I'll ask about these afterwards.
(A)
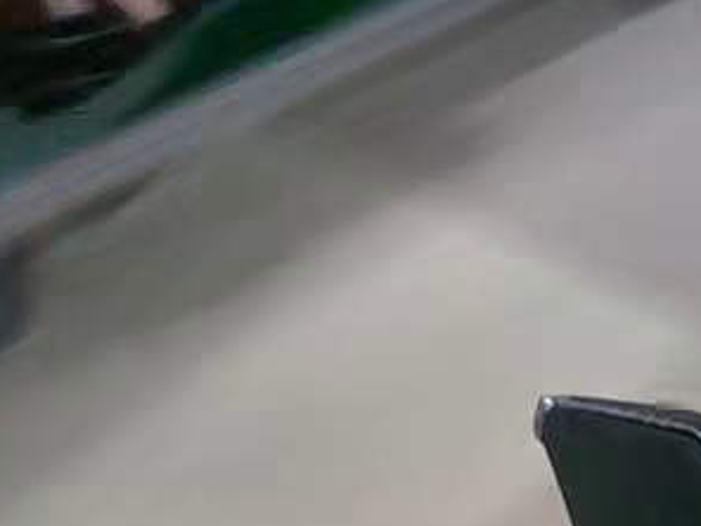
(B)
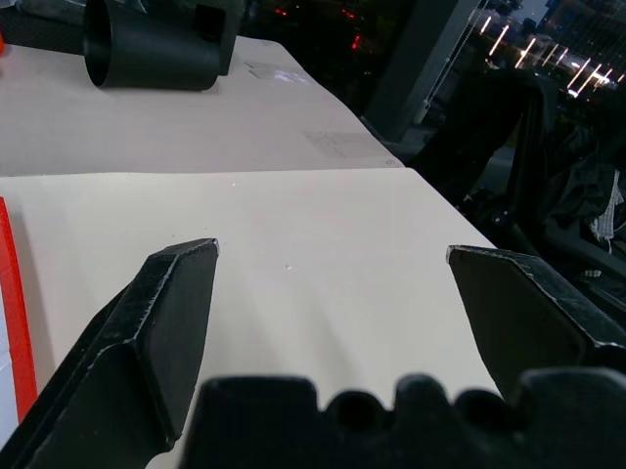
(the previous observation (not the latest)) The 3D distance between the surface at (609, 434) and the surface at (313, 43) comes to 33 cm.
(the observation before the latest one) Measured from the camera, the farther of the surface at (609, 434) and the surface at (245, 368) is the surface at (245, 368).
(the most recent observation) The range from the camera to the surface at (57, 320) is 17 cm.
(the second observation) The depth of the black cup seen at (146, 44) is 34 cm.
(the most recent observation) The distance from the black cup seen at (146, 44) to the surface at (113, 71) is 4 cm.
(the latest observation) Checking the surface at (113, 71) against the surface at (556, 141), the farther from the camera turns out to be the surface at (556, 141).
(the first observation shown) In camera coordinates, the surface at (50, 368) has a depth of 35 cm.
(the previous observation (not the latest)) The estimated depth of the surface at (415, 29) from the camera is 44 cm.
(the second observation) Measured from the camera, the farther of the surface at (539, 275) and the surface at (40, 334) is the surface at (40, 334).
